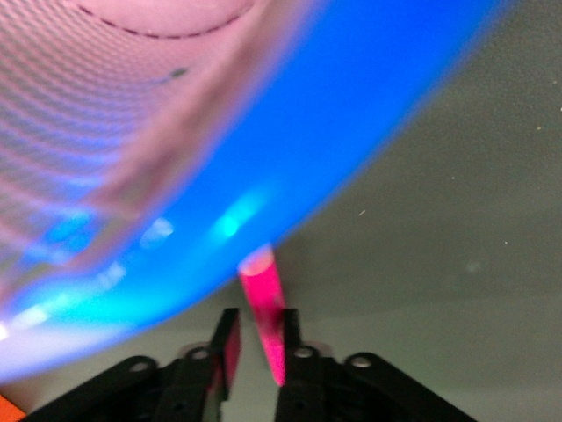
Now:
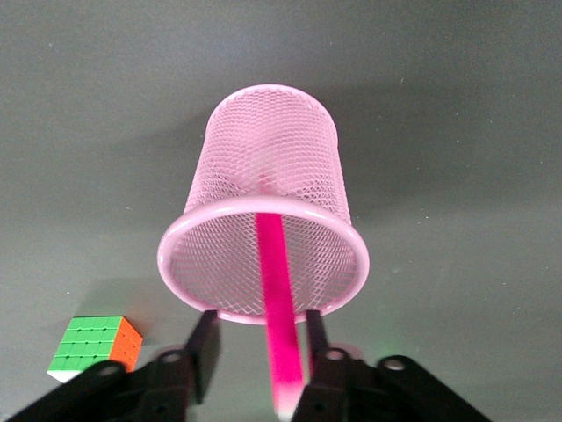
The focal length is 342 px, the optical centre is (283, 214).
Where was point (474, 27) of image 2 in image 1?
out of view
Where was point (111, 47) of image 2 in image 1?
out of view
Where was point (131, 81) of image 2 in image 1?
out of view
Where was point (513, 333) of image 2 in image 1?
out of view
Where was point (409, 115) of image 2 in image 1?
out of view
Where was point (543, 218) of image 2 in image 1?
out of view
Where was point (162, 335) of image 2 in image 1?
hidden
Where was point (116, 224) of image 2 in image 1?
out of view
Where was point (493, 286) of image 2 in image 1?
out of view
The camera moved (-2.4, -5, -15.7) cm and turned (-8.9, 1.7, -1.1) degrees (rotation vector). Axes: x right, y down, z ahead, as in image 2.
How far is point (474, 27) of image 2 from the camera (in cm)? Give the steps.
Same point in image 1: out of view, so can't triangulate
Estimated depth ~ 16.4 cm
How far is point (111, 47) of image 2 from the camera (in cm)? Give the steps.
Same point in image 1: out of view, so can't triangulate
Estimated depth ~ 17.2 cm
